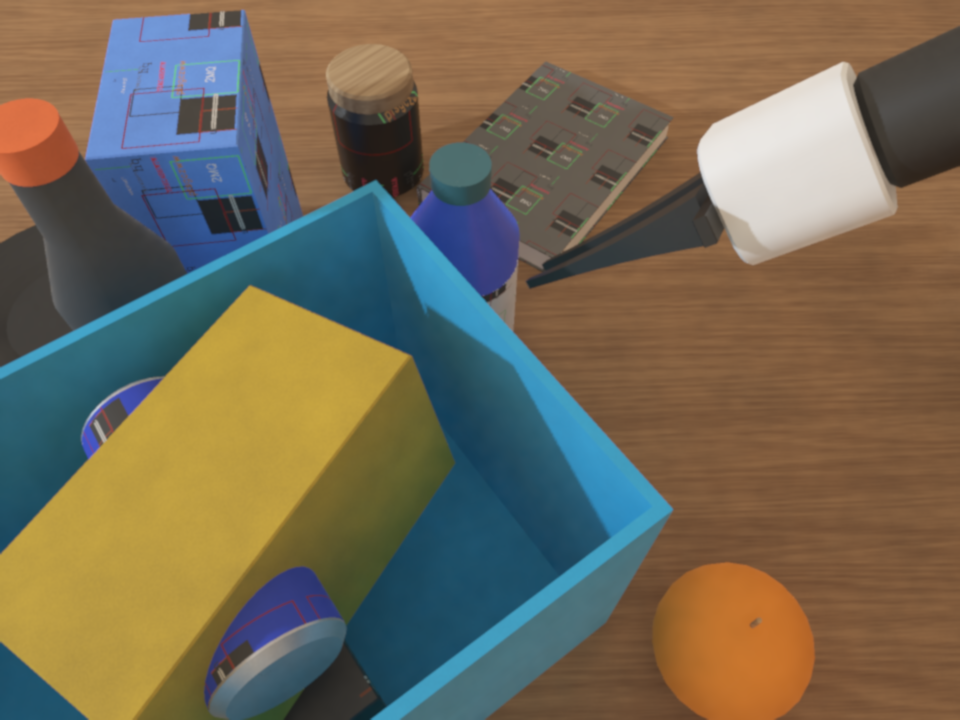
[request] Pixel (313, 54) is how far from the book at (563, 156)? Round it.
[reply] 26 cm
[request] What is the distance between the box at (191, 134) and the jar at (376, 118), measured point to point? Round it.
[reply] 17 cm
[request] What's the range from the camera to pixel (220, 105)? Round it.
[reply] 37 cm
